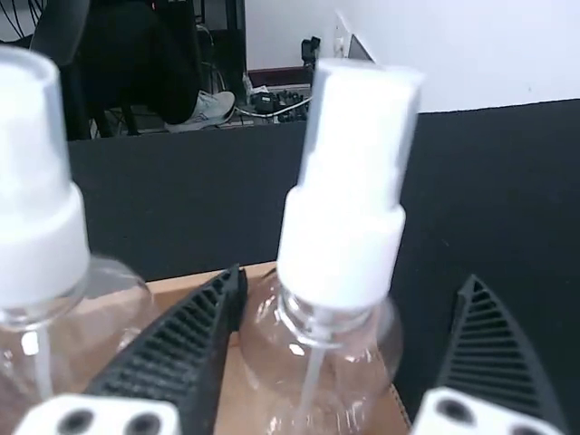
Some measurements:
Prompt: Tell me the distance from the camera to point (x=144, y=345).
Response: 9.2 centimeters, roughly.

Prompt: 19 centimeters: is point (x=198, y=417) farther than that from the camera? Yes or no?
Response: No

Prompt: Is point (x=104, y=212) further back in the scene than point (x=408, y=296)? Yes or no?
Response: Yes

Prompt: Where along the depth axis is point (x=510, y=226), counting from the camera?
Response: Close to 24.9 centimeters.

Prompt: Give me the range from the camera to point (x=546, y=178).
Response: Its depth is about 27.5 centimeters.

Prompt: For this image, is point (x=556, y=170) less than 40 centimeters away from the camera? Yes or no?
Response: Yes

Prompt: What is the direct line distance between point (x=144, y=345) and point (x=408, y=296)?
Response: Looks like 15.6 centimeters.

